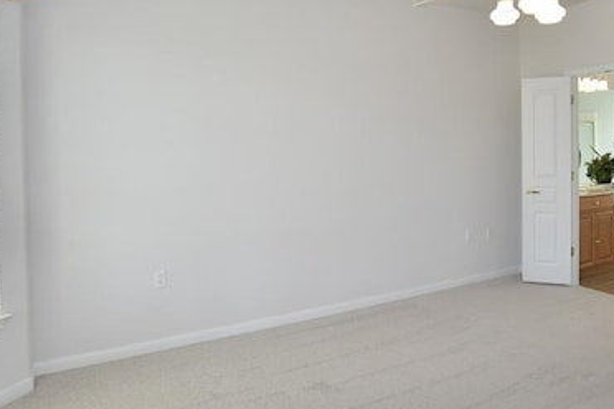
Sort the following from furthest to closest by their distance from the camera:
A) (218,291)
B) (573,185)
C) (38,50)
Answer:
1. (573,185)
2. (218,291)
3. (38,50)

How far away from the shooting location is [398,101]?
4.27 meters

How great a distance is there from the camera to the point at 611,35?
154 inches

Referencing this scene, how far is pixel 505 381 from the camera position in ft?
9.26

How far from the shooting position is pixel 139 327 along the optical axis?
3558mm

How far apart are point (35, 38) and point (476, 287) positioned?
13.4 feet

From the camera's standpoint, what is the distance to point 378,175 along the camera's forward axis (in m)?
4.26

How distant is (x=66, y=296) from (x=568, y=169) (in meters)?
4.30

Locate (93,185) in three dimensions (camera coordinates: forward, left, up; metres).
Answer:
(3.34, 1.35, 0.14)

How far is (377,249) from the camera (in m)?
4.33

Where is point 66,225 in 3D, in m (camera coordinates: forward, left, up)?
(3.31, 1.48, -0.11)

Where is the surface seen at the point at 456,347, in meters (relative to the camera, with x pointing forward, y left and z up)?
(3.35, -1.05, -0.98)

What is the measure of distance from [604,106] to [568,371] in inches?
190

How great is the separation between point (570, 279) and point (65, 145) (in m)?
4.45

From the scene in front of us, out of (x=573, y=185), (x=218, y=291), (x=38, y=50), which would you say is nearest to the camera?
(x=38, y=50)

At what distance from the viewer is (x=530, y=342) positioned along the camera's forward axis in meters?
3.33

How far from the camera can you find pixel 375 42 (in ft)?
13.4

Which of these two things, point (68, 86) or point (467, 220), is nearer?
point (68, 86)

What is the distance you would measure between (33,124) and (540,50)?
4.47 metres

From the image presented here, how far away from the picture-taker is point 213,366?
3306 millimetres

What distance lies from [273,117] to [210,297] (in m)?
1.41

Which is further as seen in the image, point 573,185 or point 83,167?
point 573,185

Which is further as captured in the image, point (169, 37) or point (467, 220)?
point (467, 220)
